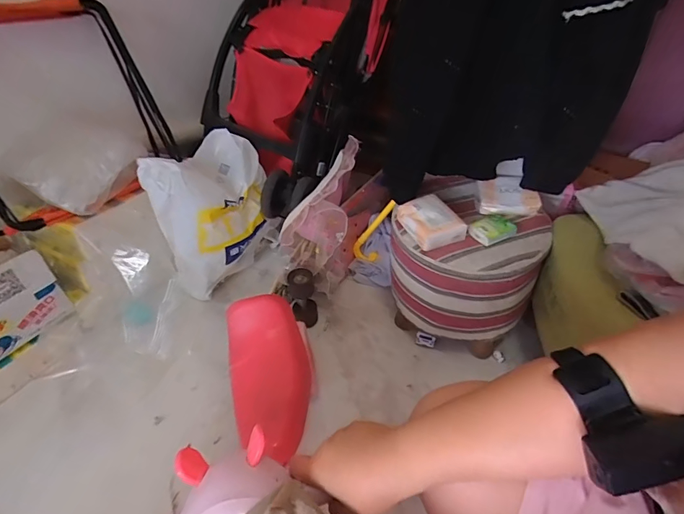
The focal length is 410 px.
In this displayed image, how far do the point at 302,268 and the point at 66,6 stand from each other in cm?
78.6

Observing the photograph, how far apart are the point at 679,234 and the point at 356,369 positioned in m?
0.61

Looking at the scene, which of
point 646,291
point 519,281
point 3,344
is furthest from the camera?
point 3,344

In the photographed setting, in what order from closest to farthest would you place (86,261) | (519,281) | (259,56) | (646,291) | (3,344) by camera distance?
1. (646,291)
2. (519,281)
3. (3,344)
4. (86,261)
5. (259,56)

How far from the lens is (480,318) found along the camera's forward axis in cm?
78.3

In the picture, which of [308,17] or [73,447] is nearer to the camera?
[73,447]

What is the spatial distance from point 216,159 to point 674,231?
927mm

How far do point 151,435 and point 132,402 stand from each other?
4.28 inches

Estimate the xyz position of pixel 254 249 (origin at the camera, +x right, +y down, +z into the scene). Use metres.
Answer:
(-0.245, -0.021, 1.140)

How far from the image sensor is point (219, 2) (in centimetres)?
111.8

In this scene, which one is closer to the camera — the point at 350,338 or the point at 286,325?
the point at 286,325

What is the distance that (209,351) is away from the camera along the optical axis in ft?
3.38

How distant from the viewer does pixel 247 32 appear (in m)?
1.14

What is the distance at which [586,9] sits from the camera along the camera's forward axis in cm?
53.2

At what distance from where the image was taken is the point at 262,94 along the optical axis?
1.13 m

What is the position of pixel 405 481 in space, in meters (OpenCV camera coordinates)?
(0.050, 0.177, 0.320)

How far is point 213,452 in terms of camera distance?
0.77 meters

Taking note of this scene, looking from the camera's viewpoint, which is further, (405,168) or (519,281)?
(405,168)

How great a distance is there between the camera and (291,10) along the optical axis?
1.04 metres

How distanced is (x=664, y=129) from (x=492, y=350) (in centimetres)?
70.0

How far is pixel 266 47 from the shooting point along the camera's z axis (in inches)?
44.19

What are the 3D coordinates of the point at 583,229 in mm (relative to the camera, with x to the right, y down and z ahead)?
(456, -51, 770)

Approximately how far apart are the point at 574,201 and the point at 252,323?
2.235ft
